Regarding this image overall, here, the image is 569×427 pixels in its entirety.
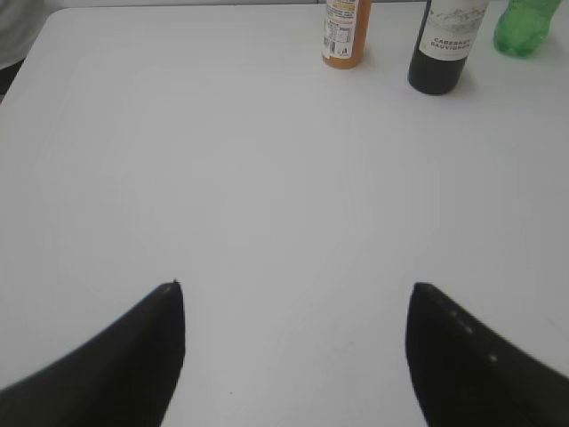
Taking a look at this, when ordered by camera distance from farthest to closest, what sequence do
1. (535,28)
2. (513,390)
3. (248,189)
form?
(535,28)
(248,189)
(513,390)

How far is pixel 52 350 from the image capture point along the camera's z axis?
0.30 metres

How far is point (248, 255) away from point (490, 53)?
16.13 inches

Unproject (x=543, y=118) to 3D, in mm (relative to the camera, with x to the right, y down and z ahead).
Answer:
(274, -85, 467)

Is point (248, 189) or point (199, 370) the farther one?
point (248, 189)

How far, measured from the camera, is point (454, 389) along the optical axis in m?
0.09

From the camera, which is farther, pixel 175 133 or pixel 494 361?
pixel 175 133

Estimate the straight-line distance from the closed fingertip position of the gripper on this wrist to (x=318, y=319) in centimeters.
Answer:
20.8

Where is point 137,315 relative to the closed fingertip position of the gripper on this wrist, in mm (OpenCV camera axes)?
(-35, -10, -22)

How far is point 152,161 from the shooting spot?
41.4cm

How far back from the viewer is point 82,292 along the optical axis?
1.079 ft

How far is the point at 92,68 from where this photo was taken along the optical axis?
0.50m

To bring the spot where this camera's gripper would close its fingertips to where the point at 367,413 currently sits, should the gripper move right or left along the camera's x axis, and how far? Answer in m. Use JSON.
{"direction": "right", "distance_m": 0.051}

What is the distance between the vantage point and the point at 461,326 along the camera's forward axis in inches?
3.64

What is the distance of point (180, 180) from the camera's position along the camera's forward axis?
1.314 feet

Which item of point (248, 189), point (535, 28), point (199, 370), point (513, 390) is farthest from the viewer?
point (535, 28)

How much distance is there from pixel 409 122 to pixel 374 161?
0.07 m

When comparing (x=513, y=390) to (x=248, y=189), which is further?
(x=248, y=189)

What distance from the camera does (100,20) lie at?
560mm

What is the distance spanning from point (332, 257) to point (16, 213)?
0.877 feet

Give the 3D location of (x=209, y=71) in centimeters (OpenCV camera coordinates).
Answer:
(-8.6, -14.6, 50.4)

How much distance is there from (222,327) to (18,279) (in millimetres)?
161

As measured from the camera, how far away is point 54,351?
0.30 metres

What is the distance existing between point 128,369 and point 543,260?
36.0cm

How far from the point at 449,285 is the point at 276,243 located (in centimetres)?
13.9

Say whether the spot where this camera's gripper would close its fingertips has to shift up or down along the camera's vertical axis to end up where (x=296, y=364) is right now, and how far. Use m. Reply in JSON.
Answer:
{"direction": "down", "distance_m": 0.078}

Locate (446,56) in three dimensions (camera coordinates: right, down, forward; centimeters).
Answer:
(16.3, -14.3, 44.3)
